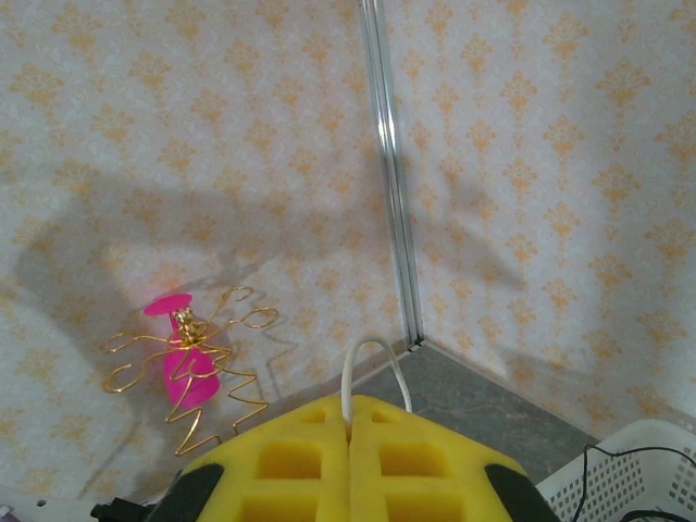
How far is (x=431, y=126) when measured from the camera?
772 millimetres

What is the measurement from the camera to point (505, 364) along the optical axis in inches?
32.64

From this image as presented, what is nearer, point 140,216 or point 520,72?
point 520,72

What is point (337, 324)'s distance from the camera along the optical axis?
919 millimetres

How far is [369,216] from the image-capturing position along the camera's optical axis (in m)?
0.896

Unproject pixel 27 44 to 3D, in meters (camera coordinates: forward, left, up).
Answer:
(0.538, 0.414, 0.272)

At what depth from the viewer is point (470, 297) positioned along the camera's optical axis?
849 millimetres

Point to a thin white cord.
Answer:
(347, 385)

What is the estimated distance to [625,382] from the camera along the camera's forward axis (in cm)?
62.5

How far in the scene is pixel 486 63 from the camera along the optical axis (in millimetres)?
633

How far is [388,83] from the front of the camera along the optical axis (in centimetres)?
81.1

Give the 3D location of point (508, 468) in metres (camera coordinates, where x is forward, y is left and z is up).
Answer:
(0.063, -0.023, -0.031)

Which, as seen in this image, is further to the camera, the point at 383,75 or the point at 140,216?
the point at 383,75

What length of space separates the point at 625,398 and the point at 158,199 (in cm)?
77.8

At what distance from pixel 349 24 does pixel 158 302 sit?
59.0 centimetres

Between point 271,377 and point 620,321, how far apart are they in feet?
2.043

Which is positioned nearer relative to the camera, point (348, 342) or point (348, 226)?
point (348, 226)

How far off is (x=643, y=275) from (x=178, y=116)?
69.9cm
